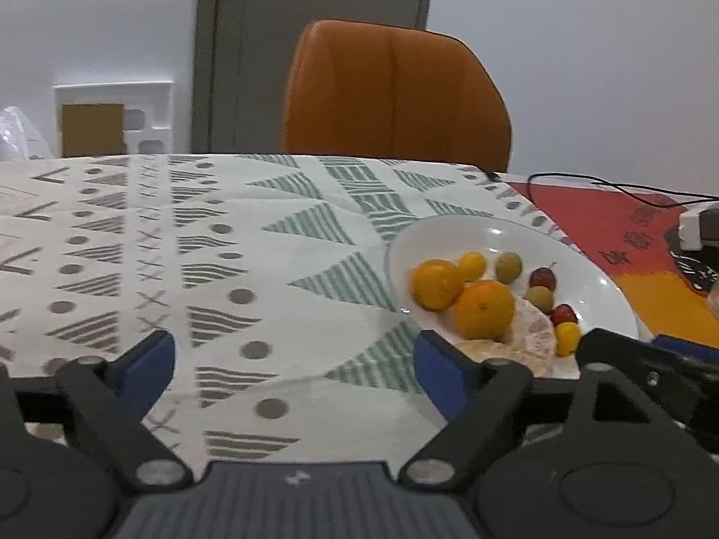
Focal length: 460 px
In order to be centred horizontally, the small yellow fruit located at (567, 333) would have to be shifted to the left.
Answer: to be horizontally centred in the photo, the white plate located at (587, 288) moves left.
direction to move the white plate located at (587, 288) to reach the small orange located at (436, 280), left or right: left
